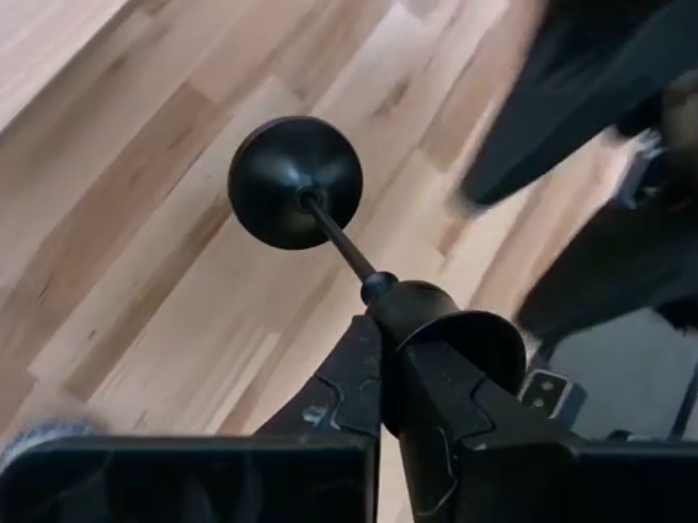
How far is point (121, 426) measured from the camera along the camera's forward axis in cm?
32.6

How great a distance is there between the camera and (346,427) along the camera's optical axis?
0.196 ft

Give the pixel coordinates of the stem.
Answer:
[339, 238]

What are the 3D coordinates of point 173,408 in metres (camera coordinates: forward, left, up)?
(0.340, 0.129, -0.108)

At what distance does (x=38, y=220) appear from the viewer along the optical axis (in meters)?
0.312

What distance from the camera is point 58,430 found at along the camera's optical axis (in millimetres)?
290

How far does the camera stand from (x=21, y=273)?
306mm

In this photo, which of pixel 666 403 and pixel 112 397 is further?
pixel 666 403

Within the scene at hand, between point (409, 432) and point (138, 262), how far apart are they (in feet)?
0.994

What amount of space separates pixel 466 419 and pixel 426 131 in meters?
0.403

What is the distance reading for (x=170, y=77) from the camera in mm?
350

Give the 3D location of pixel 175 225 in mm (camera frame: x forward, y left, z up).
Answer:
(347, 129, 26)

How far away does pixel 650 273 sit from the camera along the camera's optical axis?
14.0cm

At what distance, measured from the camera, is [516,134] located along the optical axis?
0.397ft

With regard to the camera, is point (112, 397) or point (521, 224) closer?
point (112, 397)

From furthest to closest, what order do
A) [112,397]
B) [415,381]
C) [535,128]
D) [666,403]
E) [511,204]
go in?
[666,403], [511,204], [112,397], [535,128], [415,381]

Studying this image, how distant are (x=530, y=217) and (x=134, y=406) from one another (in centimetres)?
39.5

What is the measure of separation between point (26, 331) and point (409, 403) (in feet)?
1.049
